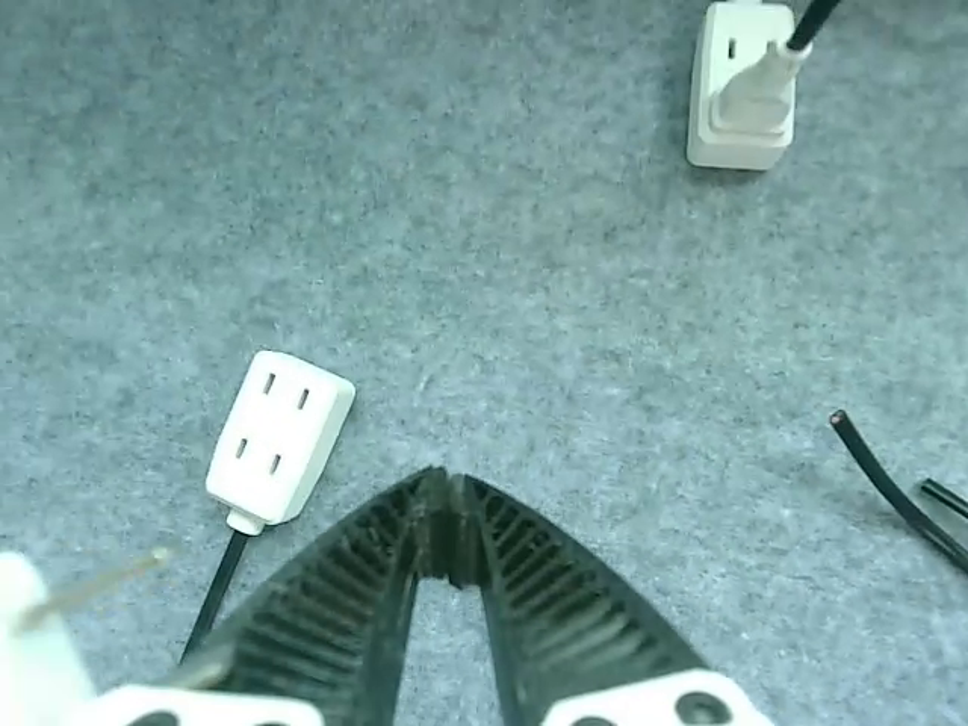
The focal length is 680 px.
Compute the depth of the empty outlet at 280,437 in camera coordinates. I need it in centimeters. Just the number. 20.8
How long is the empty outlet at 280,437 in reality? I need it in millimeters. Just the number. 57
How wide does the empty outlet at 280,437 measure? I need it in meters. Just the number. 0.033
